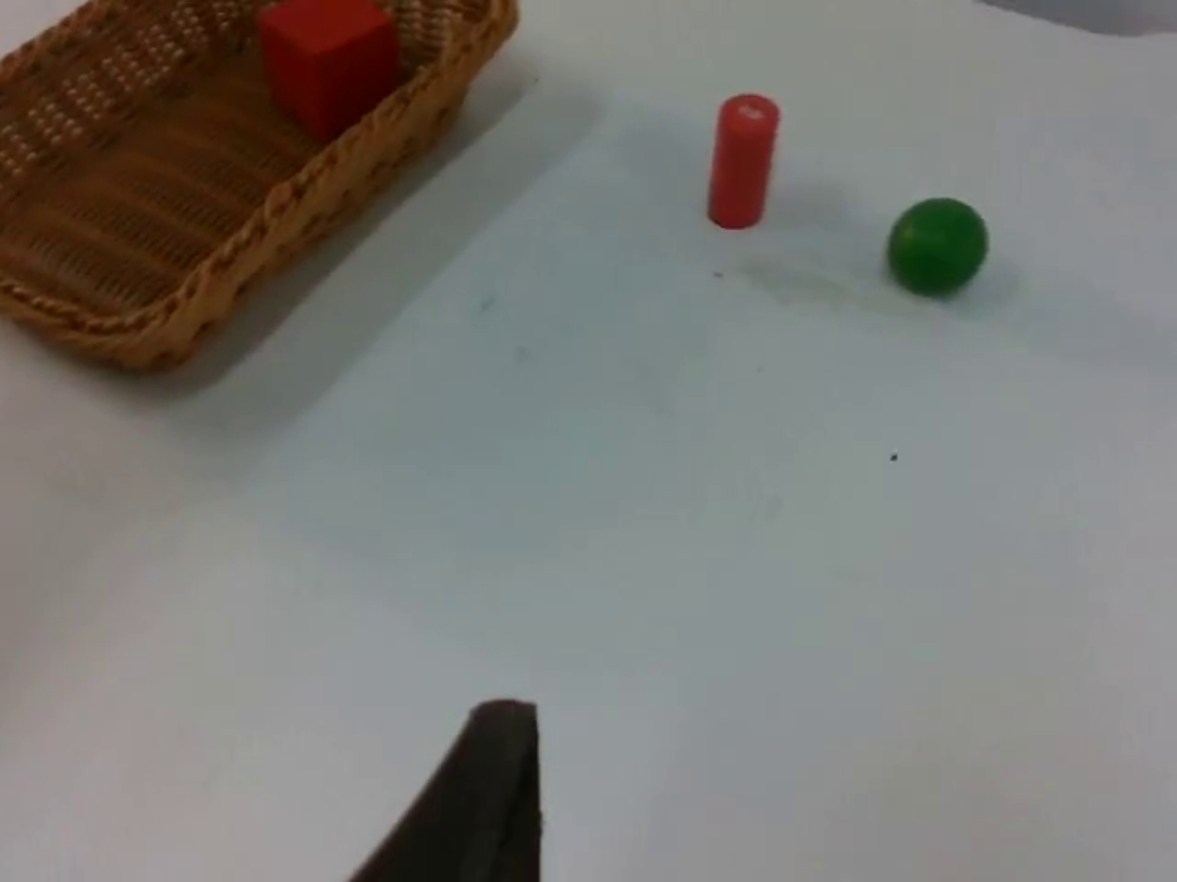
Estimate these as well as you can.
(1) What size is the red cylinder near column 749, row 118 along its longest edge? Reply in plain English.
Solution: The estimate for the length of the red cylinder near column 749, row 118 is 6.5 centimeters.
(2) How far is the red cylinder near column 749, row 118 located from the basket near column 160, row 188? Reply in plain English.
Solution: The direct distance between the red cylinder near column 749, row 118 and the basket near column 160, row 188 works out to 29.2 centimeters.
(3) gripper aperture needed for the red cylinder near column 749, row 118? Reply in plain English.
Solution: The red cylinder near column 749, row 118 has a width of 2.8 centimeters.
